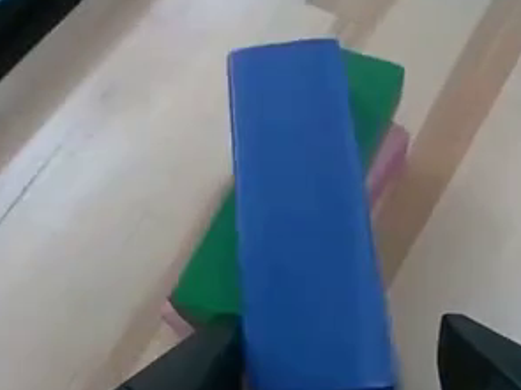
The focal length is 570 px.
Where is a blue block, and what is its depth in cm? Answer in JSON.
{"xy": [317, 320], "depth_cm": 8.9}
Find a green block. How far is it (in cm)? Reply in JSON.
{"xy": [207, 292], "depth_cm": 10.7}
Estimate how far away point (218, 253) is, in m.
0.11
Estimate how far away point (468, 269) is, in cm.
13.7
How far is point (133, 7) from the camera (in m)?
0.18
